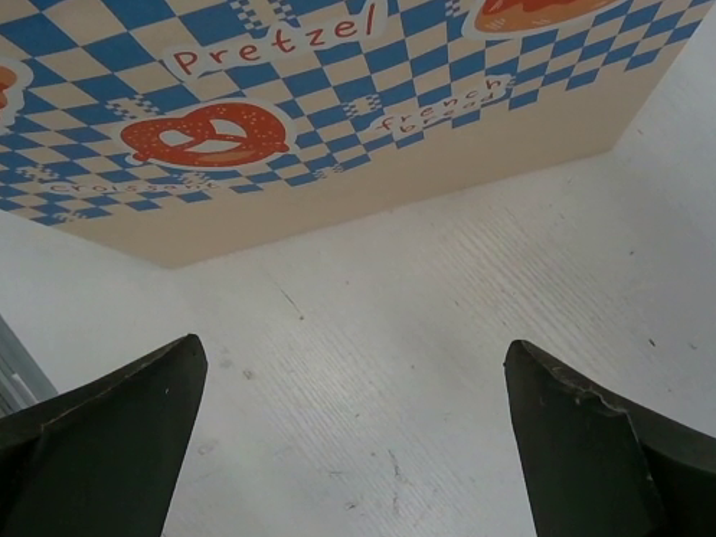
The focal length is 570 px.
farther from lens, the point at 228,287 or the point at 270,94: point at 228,287
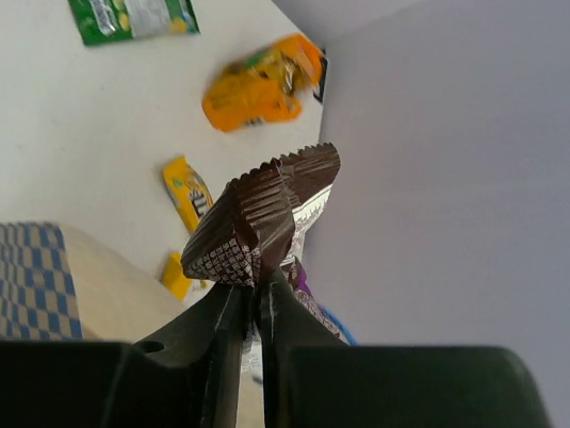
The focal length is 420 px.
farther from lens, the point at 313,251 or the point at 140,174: point at 313,251
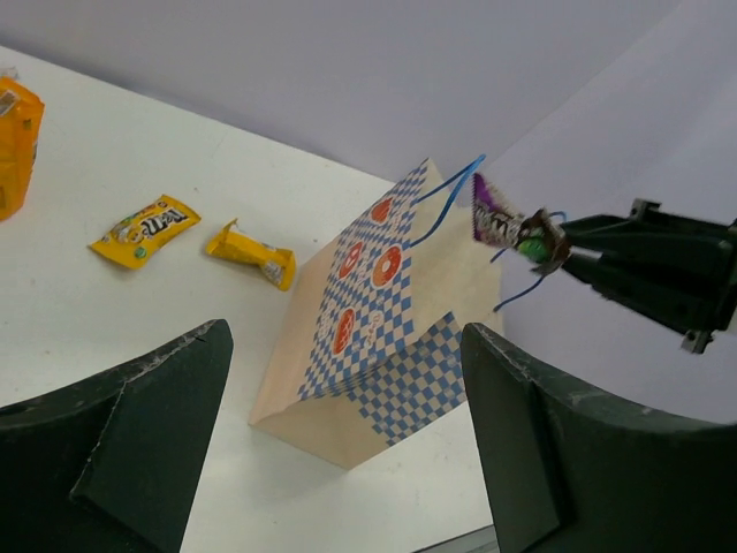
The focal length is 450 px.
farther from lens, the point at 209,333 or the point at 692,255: point at 692,255
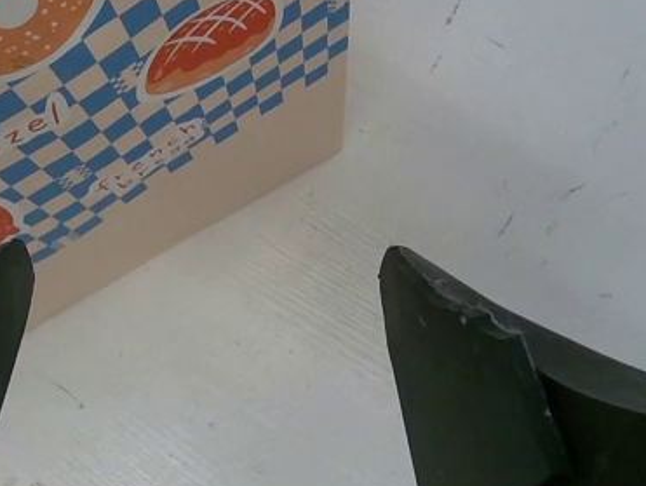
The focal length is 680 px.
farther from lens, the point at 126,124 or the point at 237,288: point at 237,288
